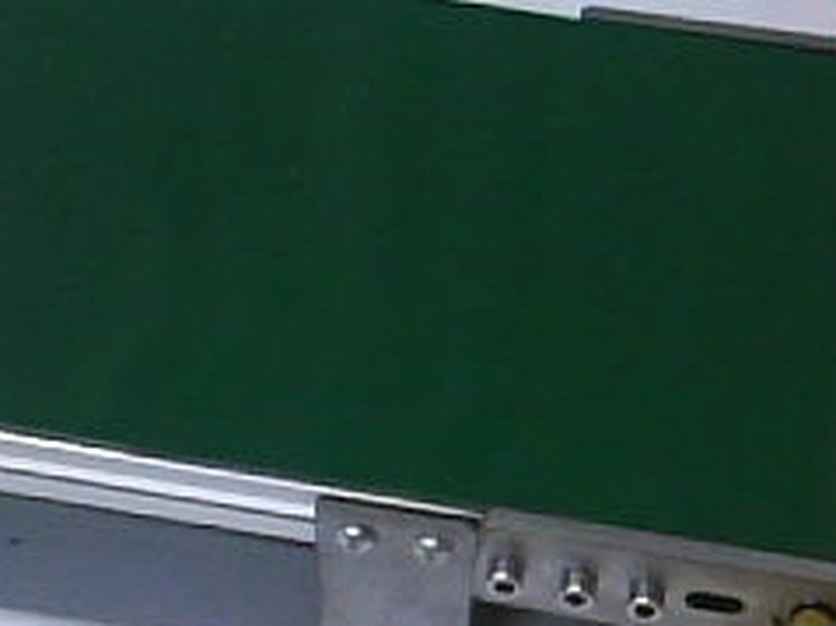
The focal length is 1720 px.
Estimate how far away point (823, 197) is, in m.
0.391
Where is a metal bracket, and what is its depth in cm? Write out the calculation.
Position in the image: (393, 561)
Endpoints: (320, 589), (470, 602)
Apparent span = √((470 - 320)² + (602 - 589)²) = 151 px
Physical span ≈ 3.3 cm
Depth = focal length × physical span / apparent span = 1720 × 3.3 / 151 = 37.6 cm
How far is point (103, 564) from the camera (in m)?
0.416
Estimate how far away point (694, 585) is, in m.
0.343
